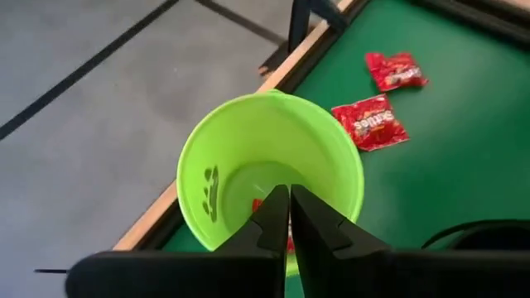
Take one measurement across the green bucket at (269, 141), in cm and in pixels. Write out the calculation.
True size ~ 14.3 cm
Edges: (177, 183), (354, 147)
Apparent size = sqrt((354 - 177)**2 + (183 - 147)**2) = 181 px
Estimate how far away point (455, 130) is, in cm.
35.4
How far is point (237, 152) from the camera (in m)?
0.298
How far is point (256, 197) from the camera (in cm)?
31.7
